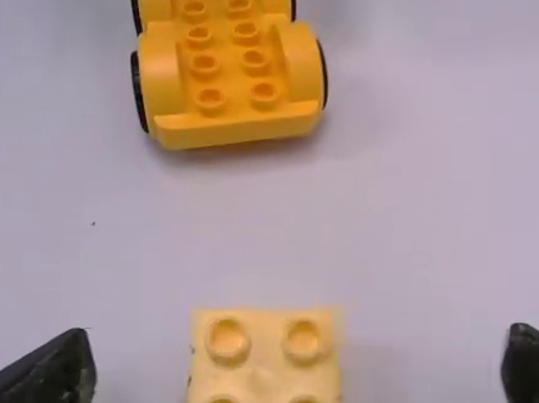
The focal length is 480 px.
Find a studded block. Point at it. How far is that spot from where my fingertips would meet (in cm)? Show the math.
Where the fingertips would meet: at (300, 353), depth ≈ 9.5 cm
Studded block: at (265, 385), depth ≈ 9.7 cm
Forward = object depth - fingertip depth = 9.7 - 9.5 = 0.2 cm
Right of the fingertips ≈ -0.7 cm
Down from the fingertips ≈ 0.7 cm
Straight-line distance = √(forward² + right² + down²) = √(0.2² + (-0.7)² + 0.7²) = 1.0 cm
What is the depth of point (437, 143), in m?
0.17
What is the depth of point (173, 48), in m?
0.14
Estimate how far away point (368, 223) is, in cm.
15.0
